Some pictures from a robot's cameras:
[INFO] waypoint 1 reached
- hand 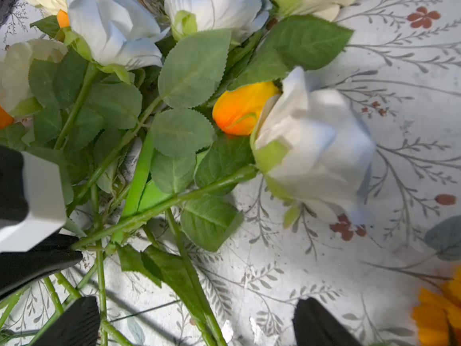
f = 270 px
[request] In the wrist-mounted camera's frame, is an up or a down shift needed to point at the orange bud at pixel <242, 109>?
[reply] up
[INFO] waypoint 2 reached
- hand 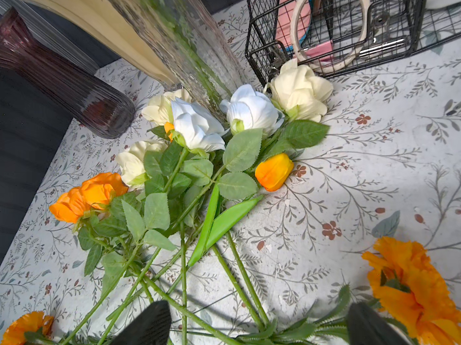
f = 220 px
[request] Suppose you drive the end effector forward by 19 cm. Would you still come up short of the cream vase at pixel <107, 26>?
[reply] Yes
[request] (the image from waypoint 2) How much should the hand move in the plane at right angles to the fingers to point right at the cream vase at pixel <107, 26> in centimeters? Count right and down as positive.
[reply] (-20.0, -13.1)
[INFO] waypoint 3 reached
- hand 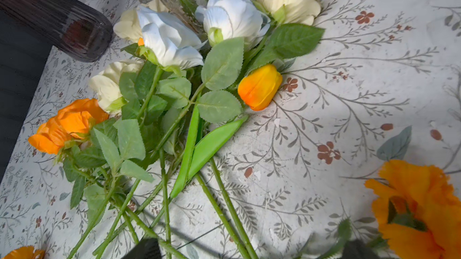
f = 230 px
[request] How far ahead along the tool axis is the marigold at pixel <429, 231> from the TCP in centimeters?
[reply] 2.4
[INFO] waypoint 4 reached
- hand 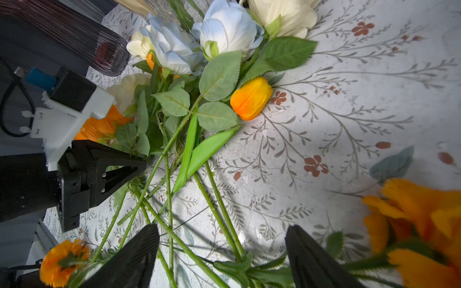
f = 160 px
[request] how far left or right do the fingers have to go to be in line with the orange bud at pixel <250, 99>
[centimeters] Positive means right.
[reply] 2.6
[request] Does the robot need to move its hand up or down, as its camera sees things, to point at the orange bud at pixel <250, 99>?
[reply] up
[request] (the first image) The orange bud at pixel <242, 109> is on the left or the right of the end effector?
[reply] right
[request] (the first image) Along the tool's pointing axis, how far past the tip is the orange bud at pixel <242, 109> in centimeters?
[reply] 10.4
